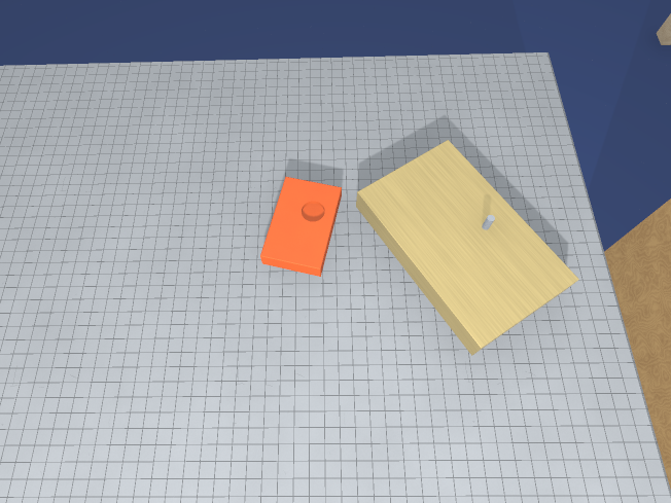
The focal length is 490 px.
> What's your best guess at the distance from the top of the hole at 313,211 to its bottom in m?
0.004 meters
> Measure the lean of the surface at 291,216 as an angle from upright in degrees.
90°
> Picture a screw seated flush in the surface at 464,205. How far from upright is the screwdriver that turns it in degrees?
0°
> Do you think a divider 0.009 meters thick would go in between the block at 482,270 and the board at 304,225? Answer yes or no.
yes
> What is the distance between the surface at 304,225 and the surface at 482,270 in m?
0.127 meters
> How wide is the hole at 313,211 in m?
0.017 meters
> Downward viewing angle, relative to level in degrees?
66°
